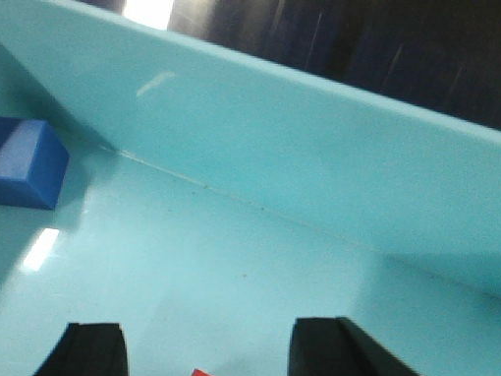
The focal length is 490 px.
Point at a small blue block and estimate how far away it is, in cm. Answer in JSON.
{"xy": [17, 161], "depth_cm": 24.5}
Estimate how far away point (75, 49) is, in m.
0.22
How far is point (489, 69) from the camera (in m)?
0.30
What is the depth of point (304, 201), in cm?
24.0
